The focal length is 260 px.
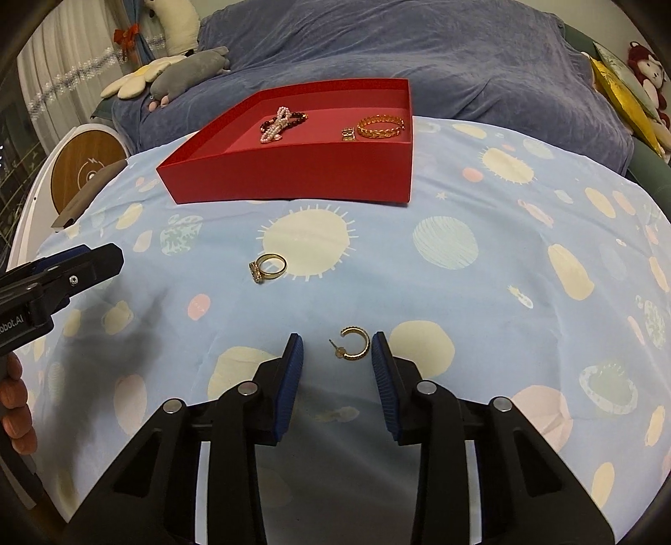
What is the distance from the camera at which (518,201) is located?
0.176 meters

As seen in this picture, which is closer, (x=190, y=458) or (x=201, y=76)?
(x=190, y=458)

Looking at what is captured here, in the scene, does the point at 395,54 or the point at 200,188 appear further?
the point at 395,54

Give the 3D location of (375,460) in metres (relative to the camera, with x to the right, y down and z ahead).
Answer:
(0.017, 0.083, 0.090)

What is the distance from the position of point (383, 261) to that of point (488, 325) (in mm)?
74

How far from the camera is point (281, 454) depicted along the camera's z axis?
0.096 m

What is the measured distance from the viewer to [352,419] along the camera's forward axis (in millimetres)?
104

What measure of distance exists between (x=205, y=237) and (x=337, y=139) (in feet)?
0.584

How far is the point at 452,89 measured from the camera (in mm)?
538

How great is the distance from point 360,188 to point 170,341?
0.168 meters

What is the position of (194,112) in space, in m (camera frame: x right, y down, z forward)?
(-0.531, -0.600, 0.730)

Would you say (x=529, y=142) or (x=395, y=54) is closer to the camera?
(x=529, y=142)

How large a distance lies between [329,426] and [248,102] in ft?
1.358

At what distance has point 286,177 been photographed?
18.5cm

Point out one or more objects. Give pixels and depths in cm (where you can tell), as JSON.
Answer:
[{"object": "gold hoop earring", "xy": [355, 345]}, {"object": "planet-print cloth", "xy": [482, 294], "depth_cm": 13.4}, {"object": "gold ring", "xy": [268, 268]}]

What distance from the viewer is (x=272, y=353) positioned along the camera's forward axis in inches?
5.08

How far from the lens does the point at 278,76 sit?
2.166 ft

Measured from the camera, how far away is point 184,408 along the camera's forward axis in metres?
0.064
